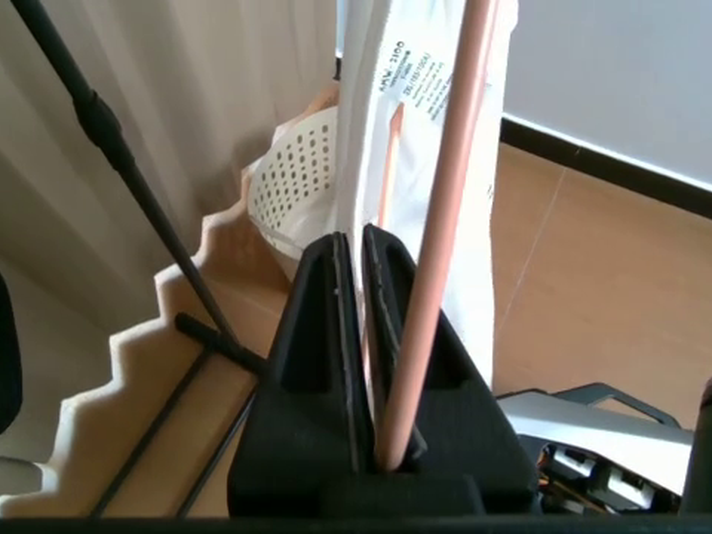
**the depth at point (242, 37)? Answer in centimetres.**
About 103.8 centimetres.

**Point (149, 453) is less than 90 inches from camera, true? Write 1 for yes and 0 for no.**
1

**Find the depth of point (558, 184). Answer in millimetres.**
About 1405 millimetres.

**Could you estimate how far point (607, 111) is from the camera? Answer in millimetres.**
About 1246 millimetres.

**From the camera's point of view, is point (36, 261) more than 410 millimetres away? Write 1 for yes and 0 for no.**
1

